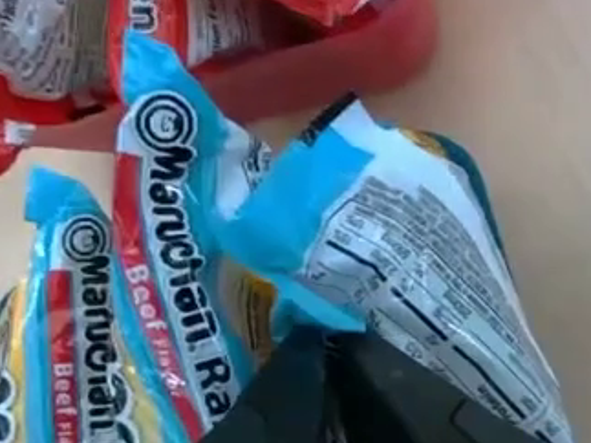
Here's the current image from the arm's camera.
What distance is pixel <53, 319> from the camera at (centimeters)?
12.5
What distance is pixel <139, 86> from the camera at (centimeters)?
11.6
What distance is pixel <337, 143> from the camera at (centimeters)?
12.0
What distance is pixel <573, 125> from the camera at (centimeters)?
20.4
